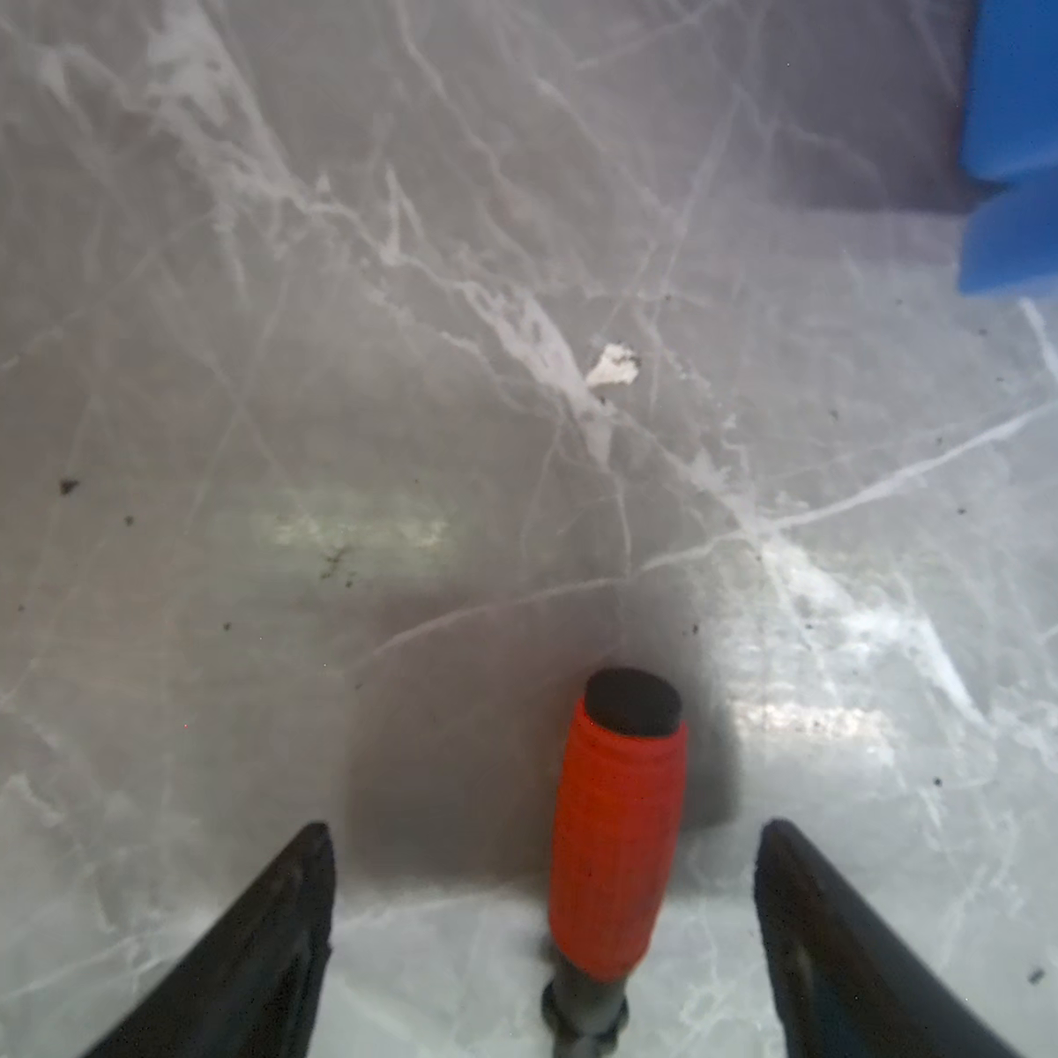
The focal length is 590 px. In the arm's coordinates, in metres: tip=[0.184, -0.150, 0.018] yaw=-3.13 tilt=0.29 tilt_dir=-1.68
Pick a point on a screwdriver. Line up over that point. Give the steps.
Screwdriver: at (617, 843)
Spot straight below the gripper: (551, 862)
Error right in the picture ~ 0.009 m
Error up in the picture ~ 0.009 m
Picture right, in the arm's axes = (cos(yaw), sin(yaw)) = (cos(-3.13), sin(-3.13)) = (-1.000, -0.012)
Picture up, in the arm's axes = (-sin(yaw), cos(yaw)) = (0.012, -1.000)
Move = error right * picture right + error up * picture up = 0.009 * (-1.000, -0.012) + 0.009 * (0.012, -1.000) = (-0.009, -0.009) m
New position = tip + move = (0.184, -0.150) + (-0.009, -0.009) = (0.175, -0.159) m
Distance to move = sqrt((-0.009)**2 + (-0.009)**2) = 0.013 m
Lined up already (within 0.02 m)? 0.013 < 0.02, so yes
